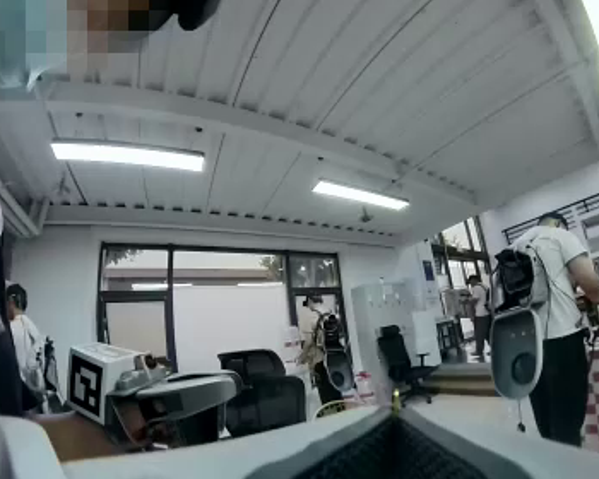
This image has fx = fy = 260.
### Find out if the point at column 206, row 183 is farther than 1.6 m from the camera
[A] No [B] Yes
B

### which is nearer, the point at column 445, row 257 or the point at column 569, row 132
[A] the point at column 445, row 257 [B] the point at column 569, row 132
B

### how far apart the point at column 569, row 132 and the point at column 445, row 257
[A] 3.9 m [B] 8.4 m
A

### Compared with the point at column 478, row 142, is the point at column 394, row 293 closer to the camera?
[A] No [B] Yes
A

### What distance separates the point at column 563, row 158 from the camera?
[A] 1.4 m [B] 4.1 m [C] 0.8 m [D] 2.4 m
D

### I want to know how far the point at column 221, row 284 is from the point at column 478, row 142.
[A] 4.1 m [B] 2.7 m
A

